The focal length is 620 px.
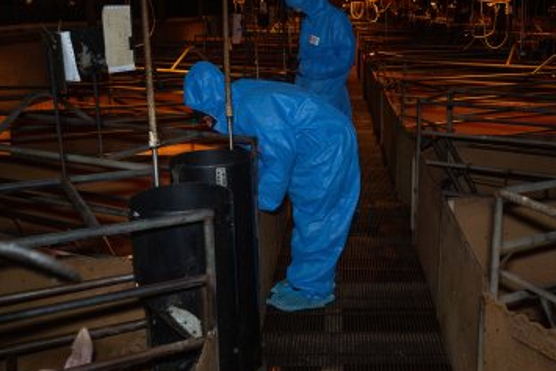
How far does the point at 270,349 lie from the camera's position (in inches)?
170

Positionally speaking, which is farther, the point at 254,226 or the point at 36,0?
the point at 36,0

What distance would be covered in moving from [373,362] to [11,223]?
4.14 meters

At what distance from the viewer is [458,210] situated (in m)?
4.40

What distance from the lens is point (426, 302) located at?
4773mm

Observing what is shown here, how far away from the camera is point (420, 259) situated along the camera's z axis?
5442 mm

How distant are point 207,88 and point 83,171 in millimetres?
4314

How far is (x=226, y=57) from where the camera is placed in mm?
3595

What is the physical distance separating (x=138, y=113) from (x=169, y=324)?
18.9 feet

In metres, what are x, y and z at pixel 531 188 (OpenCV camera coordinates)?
(1.25, 0.02, 2.91)

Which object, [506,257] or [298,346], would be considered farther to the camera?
[298,346]

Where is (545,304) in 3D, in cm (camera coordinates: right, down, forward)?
(137, 61, 303)

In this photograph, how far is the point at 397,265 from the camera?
215 inches

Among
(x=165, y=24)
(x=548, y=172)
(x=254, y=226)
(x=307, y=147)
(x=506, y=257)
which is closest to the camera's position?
(x=506, y=257)

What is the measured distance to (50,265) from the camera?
1.14 metres

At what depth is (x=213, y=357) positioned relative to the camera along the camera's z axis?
107 inches

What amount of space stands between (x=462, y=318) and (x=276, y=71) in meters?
6.49

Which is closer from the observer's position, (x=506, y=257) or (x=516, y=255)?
(x=506, y=257)

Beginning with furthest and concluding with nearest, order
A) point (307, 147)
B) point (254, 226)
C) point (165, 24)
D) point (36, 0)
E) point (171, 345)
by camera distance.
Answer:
point (165, 24) → point (36, 0) → point (307, 147) → point (254, 226) → point (171, 345)

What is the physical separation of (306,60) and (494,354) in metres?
5.20

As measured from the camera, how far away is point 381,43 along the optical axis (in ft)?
65.3

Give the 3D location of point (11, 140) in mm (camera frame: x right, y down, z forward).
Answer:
(-2804, -507, 7095)

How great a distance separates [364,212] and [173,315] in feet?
13.9
